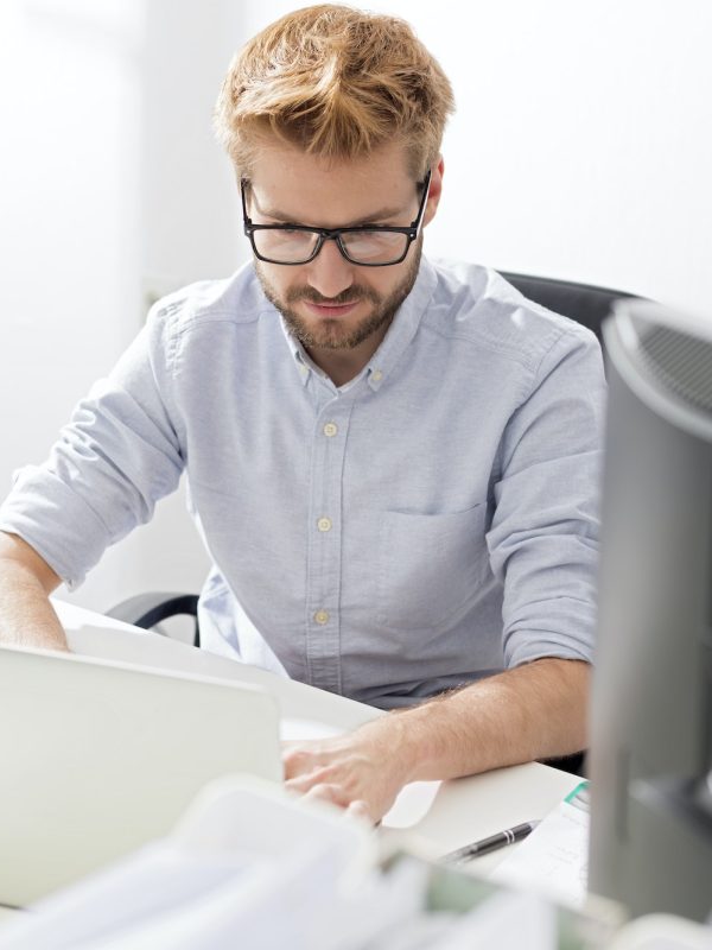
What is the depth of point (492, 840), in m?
1.087
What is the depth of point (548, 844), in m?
1.070
